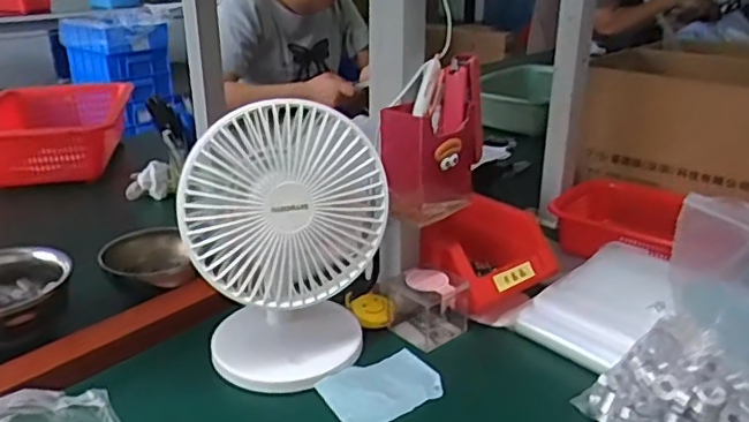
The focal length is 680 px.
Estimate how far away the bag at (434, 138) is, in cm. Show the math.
Endpoints: (442, 68), (448, 216)
Physical size ≈ 13.1 cm
Size in the image = √((448 − 442)² + (216 − 68)²) = 148 px
Depth = focal length × physical size ÷ size in the image = 680 × 13.1 ÷ 148 = 60.2 cm
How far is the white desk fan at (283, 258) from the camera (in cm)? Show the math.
Endpoints: (281, 98), (281, 394)
Physical size ≈ 24.9 cm
Size in the image = 394 − 98 = 296 px
Depth = focal length × physical size ÷ size in the image = 680 × 24.9 ÷ 296 = 57.2 cm
